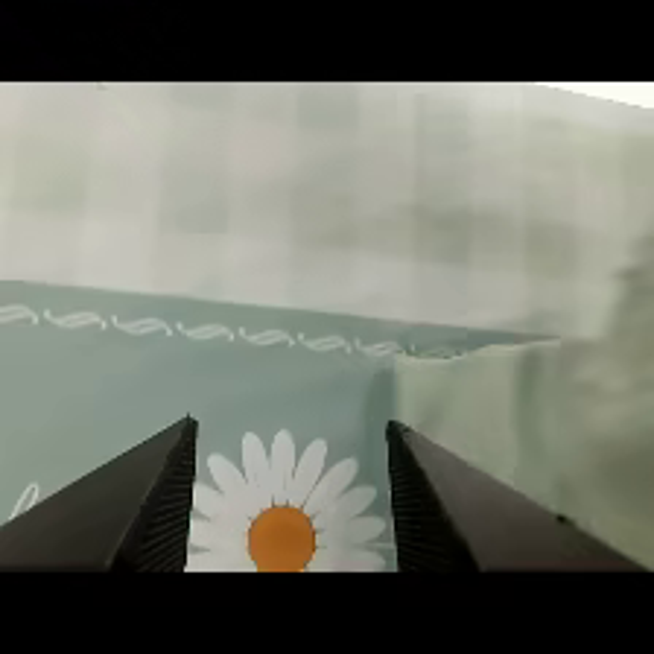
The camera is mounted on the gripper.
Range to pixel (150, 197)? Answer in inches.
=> 15.5 inches
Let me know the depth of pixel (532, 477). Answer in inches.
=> 16.6 inches
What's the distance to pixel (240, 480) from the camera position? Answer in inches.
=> 14.8 inches
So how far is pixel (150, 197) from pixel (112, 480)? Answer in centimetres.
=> 32.3 centimetres
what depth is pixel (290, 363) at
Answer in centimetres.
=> 39.6 centimetres
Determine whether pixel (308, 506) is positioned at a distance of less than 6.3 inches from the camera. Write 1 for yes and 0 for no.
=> 0
